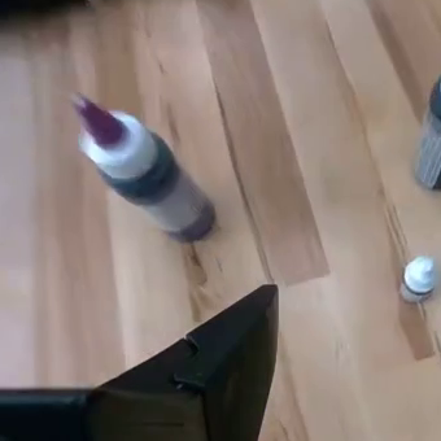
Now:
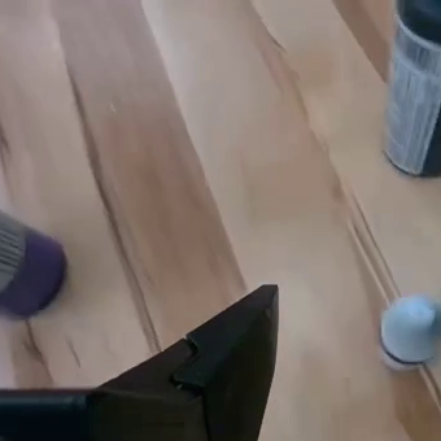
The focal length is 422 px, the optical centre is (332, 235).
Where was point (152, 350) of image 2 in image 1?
[264, 269]
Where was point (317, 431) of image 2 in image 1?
[354, 324]
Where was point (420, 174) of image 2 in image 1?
[432, 188]
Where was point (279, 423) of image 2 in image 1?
[333, 317]
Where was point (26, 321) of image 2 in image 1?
[191, 243]
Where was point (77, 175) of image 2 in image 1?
[221, 160]
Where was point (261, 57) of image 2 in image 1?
[341, 97]
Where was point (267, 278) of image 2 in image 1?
[334, 237]
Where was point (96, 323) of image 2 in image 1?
[232, 250]
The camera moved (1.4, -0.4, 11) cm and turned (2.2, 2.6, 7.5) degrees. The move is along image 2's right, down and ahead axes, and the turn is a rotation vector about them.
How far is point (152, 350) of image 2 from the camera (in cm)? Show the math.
Match in image 1: (264, 269)
Lens distortion: small
Corrected for the turn = (264, 269) rotated by (-2.2, -2.6, -7.5) degrees = (250, 296)
Disparity in x = 250 − 152 = 98 px
Pixels from centre = 250 − 332 = -82 px
Depth = (focal length × move right − pixels from centre × move ahead) / disparity = (422 × 1.4 − (-82) × 11) / 98 = (590.8 − (-902)) / 98 = 1492.8 / 98 = 15.2 cm
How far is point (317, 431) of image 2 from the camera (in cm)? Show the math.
Match in image 1: (354, 324)
Lens distortion: small
Corrected for the turn = (354, 324) rotated by (-2.2, -2.6, -7.5) degrees = (348, 338)
Disparity in y = 338 − 431 = -93 px
Pixels from centre = 338 − 235 = 103 px
Depth = (focal length × move down − pixels from centre × move ahead) / disparity = (422 × (-0.4) − 103 × 11) / (-93) = (-168.8 − 1133) / (-93) = -1301.8 / (-93) = 14.0 cm
